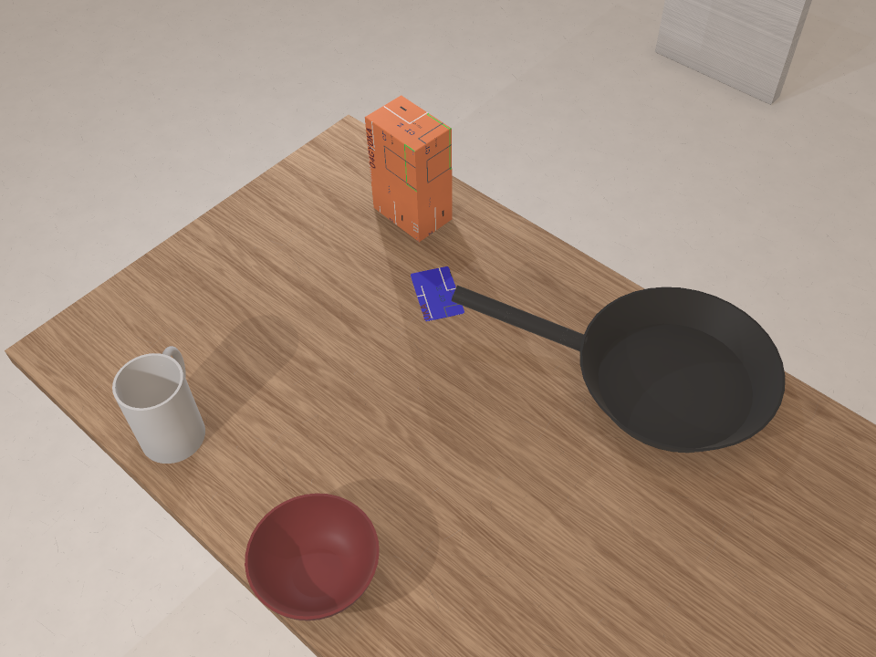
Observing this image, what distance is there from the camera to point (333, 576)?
972mm

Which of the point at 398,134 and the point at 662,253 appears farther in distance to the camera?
the point at 662,253

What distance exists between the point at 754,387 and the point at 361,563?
51.6cm

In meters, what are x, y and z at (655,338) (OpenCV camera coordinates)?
(0.276, 0.013, 1.161)

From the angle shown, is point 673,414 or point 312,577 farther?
point 673,414

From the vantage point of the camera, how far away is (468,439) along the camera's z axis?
42.47 inches

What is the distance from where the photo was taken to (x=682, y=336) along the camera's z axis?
45.78 inches

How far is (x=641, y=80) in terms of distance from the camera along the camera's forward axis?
8.944ft

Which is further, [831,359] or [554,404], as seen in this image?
[831,359]

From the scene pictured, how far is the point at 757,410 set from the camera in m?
1.08

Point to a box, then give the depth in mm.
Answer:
[410,167], 1180 mm

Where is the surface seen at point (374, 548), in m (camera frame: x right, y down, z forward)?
(-0.066, 0.229, 0.949)

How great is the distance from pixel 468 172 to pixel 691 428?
1.53m

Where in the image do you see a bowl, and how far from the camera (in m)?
(312, 557), 0.986 m

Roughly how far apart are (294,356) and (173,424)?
0.642ft

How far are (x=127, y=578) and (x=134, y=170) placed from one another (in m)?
1.20

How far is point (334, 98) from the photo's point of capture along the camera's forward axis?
2.70m

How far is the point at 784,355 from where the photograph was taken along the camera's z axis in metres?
2.09

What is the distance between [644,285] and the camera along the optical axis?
2.23m
